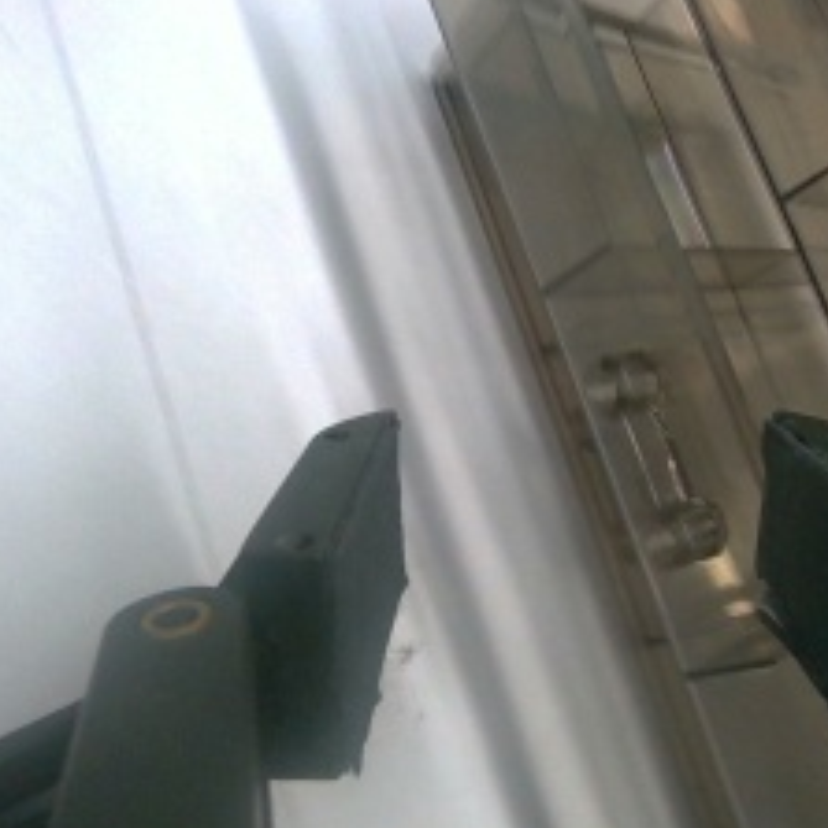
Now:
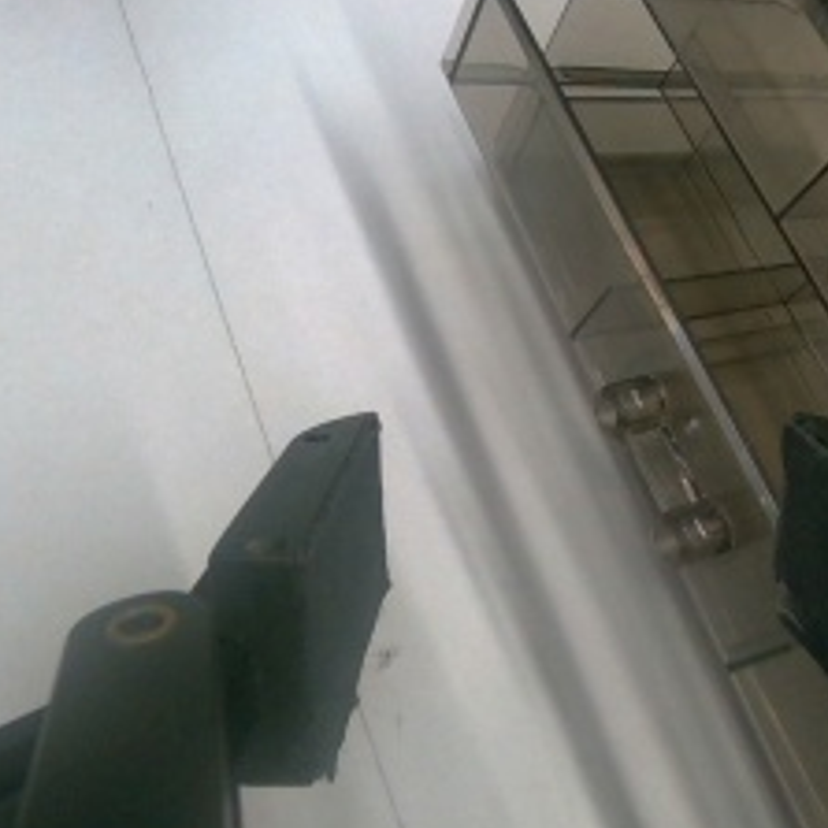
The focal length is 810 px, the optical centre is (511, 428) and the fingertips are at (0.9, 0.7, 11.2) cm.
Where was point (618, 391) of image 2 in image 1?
[616, 366]
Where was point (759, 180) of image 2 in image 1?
[766, 151]
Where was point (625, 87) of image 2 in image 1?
[607, 27]
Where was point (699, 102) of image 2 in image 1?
[711, 54]
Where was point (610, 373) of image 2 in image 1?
[593, 341]
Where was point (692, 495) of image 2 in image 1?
[681, 490]
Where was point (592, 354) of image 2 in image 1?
[572, 317]
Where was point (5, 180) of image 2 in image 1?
out of view
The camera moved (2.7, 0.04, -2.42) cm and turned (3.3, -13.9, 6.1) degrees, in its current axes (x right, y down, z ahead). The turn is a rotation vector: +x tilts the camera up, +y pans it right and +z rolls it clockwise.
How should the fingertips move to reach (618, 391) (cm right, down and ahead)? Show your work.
Match in image 1: (616, 366)
Lens distortion: small
With the camera's turn undone = (616, 366) rotated by (-3.3, 13.9, -6.1) degrees = (820, 388)
Shift in x = 820 - 618 = 202 px
Pixels from centre = 820 - 511 = 309 px
Depth = (focal length * move right - pixels from centre * move ahead) / shift = (810 * 2.7 - 309 * (-2.42)) / 202 = (2187 - (-747.78)) / 202 = 2934.78 / 202 = 14.5 cm
Right of the camera = (x - centre x) * depth / focal length = (618 - 511) * 14.5 / 810 = 1.9 cm
Down from the camera = (y - centre y) * depth / focal length = (391 - 428) * 14.5 / 810 = -0.7 cm
From the fingertips = (right, down, depth) - fingertips = (1.9, -0.7, 14.5) - (0.9, 0.7, 11.2) = (1.0, -1.4, 3.3) cm
If I closed now, would that point be between the fingertips? no
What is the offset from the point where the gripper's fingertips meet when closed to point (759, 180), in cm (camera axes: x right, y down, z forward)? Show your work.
Match in image 1: (766, 151)
Lens distortion: small
With the camera's turn undone = (766, 151) rotated by (-3.3, 13.9, -6.1) degrees = (963, 136)
Shift in x = 963 - 759 = 204 px
Pixels from centre = 963 - 511 = 452 px
Depth = (focal length * move right - pixels from centre * move ahead) / shift = (810 * 2.7 - 452 * (-2.42)) / 204 = (2187 - (-1093.84)) / 204 = 3280.84 / 204 = 16.1 cm
Right of the camera = (x - centre x) * depth / focal length = (759 - 511) * 16.1 / 810 = 4.9 cm
Down from the camera = (y - centre y) * depth / focal length = (180 - 428) * 16.1 / 810 = -4.9 cm
From the fingertips = (right, down, depth) - fingertips = (4.9, -4.9, 16.1) - (0.9, 0.7, 11.2) = (4.0, -5.6, 4.9) cm
If I closed now, would that point be between the fingertips? no
